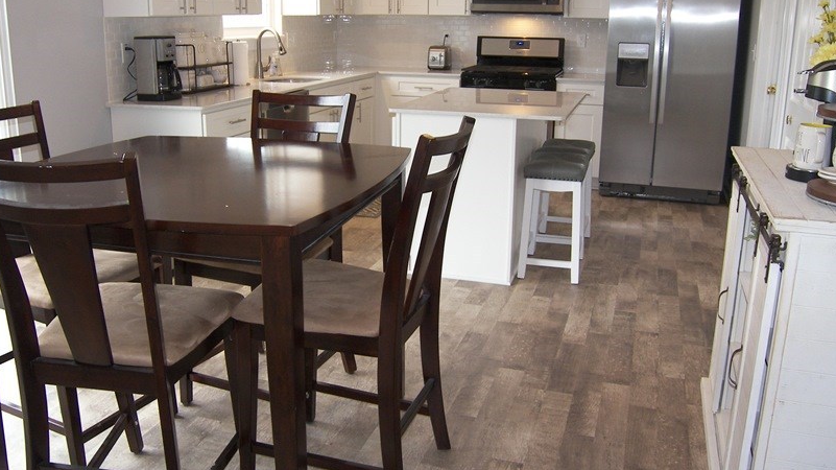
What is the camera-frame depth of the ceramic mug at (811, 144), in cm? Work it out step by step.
Edges: (814, 122), (806, 170)
Real span across the line of sight ≈ 13.8 cm
Span in the image = √((814 − 806)² + (170 − 122)²) = 49 px
Focal length ≈ 740 px
Depth = focal length × real span ÷ span in the image = 740 × 13.8 ÷ 49 = 208.4 cm
